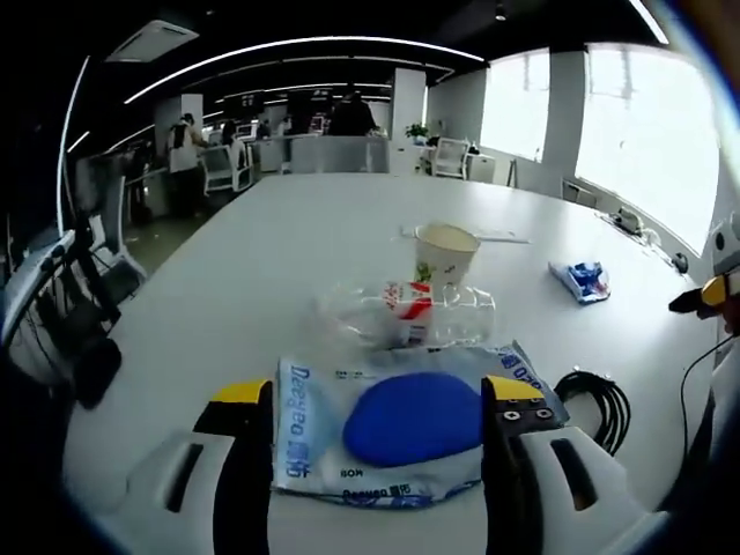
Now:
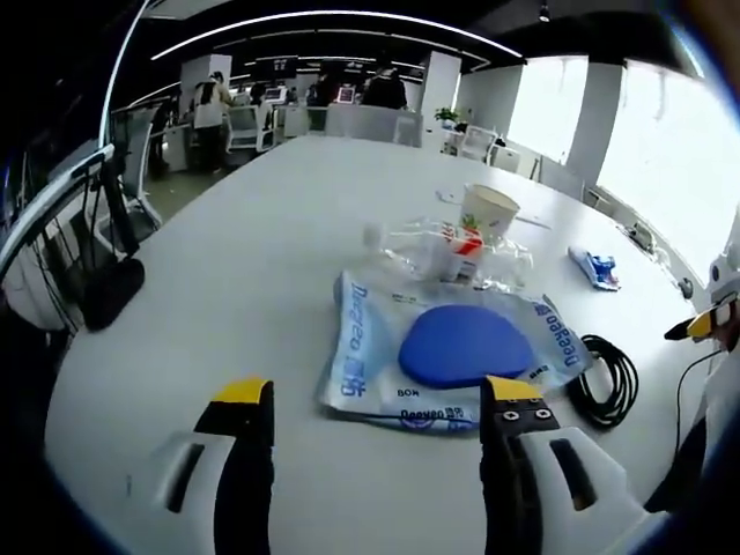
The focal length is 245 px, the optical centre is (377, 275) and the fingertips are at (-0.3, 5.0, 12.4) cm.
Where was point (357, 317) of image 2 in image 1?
[297, 403]
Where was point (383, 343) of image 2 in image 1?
[326, 426]
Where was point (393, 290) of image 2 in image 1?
[337, 367]
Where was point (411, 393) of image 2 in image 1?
[354, 473]
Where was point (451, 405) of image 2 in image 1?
[397, 482]
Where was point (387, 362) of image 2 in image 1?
[331, 444]
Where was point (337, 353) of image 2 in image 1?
[278, 440]
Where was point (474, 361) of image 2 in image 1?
[426, 435]
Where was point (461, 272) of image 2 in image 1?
[412, 336]
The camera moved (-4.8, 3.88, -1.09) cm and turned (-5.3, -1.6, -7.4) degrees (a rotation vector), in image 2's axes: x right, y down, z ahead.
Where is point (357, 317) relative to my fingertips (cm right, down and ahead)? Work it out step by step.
In image 1: (297, 403)
Lens distortion: too large to triangulate
Depth ≈ 17.1 cm
Right of the camera = (x - centre x) × depth / focal length = (357 - 377) × 17.1 / 245 = -1.4 cm
Down from the camera = (y - centre y) × depth / focal length = (317 - 275) × 17.1 / 245 = 2.9 cm
From the fingertips = (right, down, depth) - fingertips = (-1.4, 2.9, 17.1) - (-0.3, 5.0, 12.4) = (-1.1, -2.1, 4.7) cm
If I closed now, would that point be between the fingertips? no
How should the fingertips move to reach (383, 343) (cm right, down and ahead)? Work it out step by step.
In image 1: (326, 426)
Lens distortion: too large to triangulate
Depth ≈ 16.8 cm
Right of the camera = (x - centre x) × depth / focal length = (383 - 377) × 16.8 / 245 = 0.4 cm
Down from the camera = (y - centre y) × depth / focal length = (343 - 275) × 16.8 / 245 = 4.7 cm
From the fingertips = (right, down, depth) - fingertips = (0.4, 4.7, 16.8) - (-0.3, 5.0, 12.4) = (0.7, -0.3, 4.4) cm
If I closed now, would that point be between the fingertips? no
